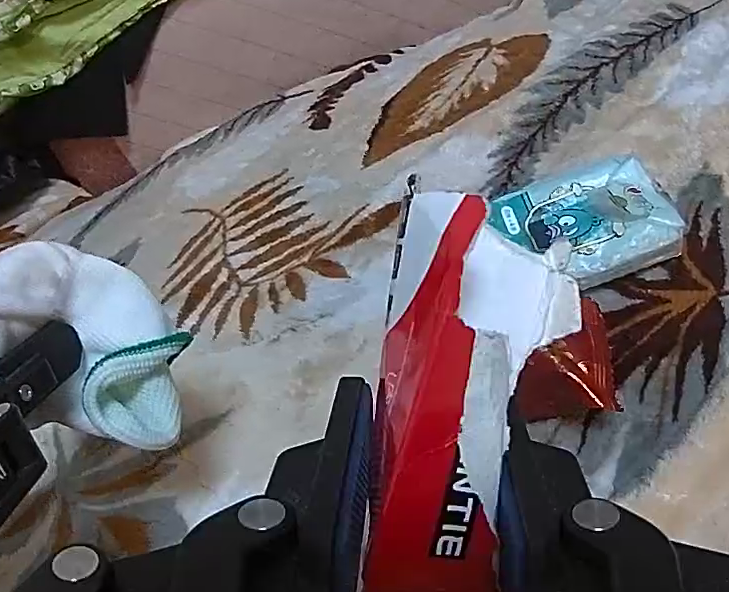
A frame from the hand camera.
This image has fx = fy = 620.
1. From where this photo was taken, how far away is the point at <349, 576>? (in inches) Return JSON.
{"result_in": 3.1}
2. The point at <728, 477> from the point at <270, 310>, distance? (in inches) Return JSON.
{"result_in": 8.9}
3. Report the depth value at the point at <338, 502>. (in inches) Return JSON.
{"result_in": 3.3}
